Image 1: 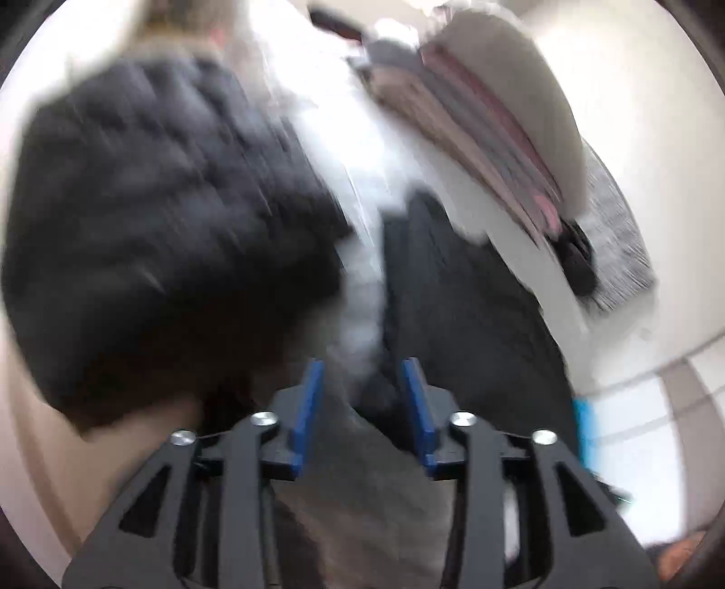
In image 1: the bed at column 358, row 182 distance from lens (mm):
339
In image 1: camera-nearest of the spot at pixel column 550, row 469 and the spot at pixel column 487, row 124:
spot at pixel column 550, row 469
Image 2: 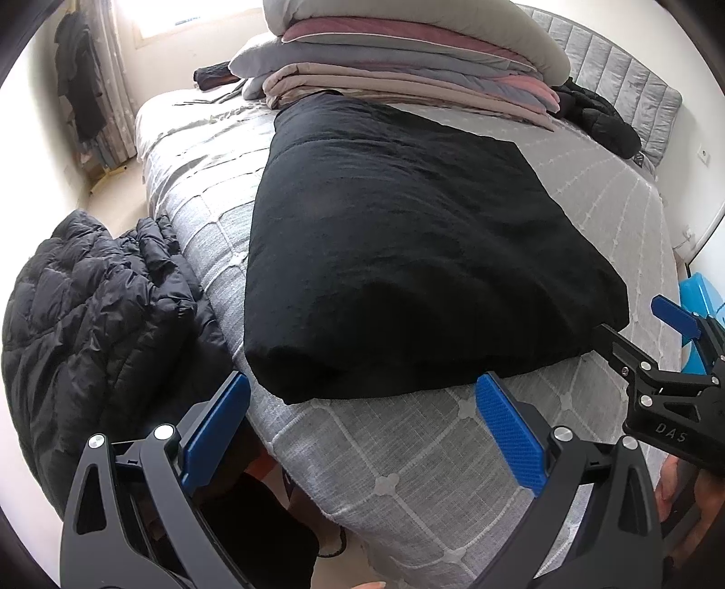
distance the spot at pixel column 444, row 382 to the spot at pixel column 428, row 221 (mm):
99
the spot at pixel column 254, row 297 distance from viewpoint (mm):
144
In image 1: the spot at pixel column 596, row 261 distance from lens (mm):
1513
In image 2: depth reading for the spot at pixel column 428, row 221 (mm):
149
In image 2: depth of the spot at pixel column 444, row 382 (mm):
165
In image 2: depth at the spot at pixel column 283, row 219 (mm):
157
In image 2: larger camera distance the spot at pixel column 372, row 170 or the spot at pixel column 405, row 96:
spot at pixel column 405, row 96
